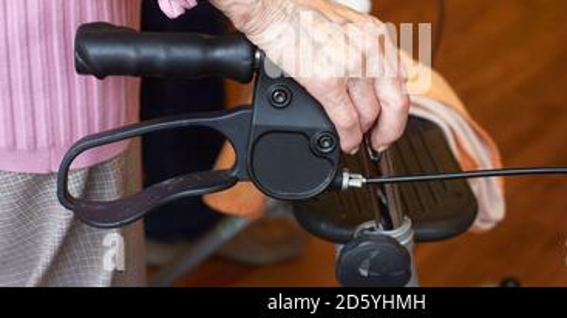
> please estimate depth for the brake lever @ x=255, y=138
93.1 cm.
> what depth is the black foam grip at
91.2 cm.
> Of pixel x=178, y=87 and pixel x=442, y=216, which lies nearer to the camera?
Pixel x=442, y=216.
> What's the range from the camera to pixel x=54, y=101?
107.4 cm.
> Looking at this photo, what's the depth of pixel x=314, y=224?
115.3 cm.
